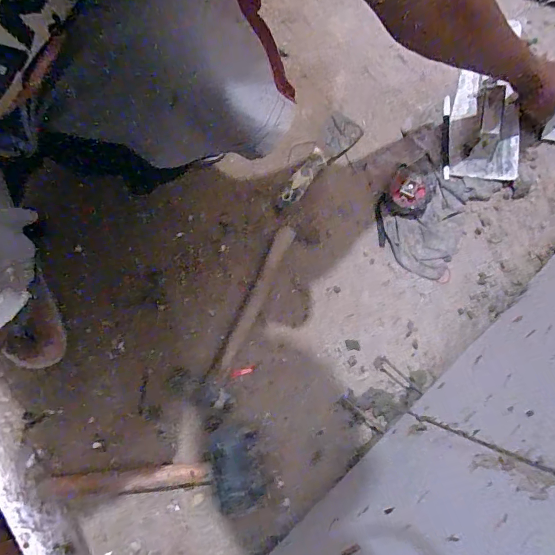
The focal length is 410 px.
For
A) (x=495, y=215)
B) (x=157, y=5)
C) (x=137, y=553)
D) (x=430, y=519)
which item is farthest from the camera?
(x=495, y=215)

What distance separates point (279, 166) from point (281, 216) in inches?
3.22

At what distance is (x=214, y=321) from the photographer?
618mm

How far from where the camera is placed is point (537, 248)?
0.63m

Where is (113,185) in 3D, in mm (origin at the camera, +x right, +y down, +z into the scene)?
(-253, -142, 626)

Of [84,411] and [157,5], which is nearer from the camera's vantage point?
[157,5]

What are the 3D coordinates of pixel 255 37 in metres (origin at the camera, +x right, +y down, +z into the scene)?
(-0.016, -0.171, 0.289)

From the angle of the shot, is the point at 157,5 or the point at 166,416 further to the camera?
the point at 166,416

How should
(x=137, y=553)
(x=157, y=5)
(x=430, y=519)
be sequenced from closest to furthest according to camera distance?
(x=157, y=5), (x=430, y=519), (x=137, y=553)

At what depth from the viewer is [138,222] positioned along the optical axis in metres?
0.64

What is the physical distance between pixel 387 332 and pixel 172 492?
0.38 meters

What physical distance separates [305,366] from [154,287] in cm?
26.1

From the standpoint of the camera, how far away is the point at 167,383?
600 millimetres

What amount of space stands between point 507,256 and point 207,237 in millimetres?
469

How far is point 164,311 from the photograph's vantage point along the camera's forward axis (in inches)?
24.41

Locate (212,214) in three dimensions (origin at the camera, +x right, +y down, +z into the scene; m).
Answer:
(-0.103, -0.100, 0.648)

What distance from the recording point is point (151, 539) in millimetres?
558

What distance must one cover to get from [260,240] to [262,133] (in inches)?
13.52

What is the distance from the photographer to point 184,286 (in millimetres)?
631

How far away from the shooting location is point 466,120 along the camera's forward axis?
0.66 m

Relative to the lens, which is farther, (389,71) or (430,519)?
(389,71)

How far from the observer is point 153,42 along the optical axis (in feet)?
0.95

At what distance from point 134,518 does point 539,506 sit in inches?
20.52
